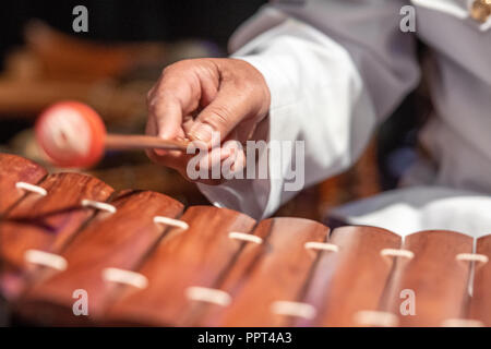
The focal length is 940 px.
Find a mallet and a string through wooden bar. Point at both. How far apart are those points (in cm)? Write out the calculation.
Mallet: at (86, 136), depth ~ 78.6 cm
String through wooden bar: at (124, 277), depth ~ 79.6 cm
Offset across the image ~ 12.2 cm
Depth offset = 79.6 - 78.6 = 1.0 cm
Straight-line distance = sqrt(offset across the image**2 + depth offset**2) = sqrt(12.2**2 + 1.0**2) = 12.2 cm
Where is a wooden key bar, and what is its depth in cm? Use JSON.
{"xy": [102, 259], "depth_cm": 80.6}
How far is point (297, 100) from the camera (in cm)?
120.8
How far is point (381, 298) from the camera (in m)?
0.82
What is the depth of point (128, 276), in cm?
79.8
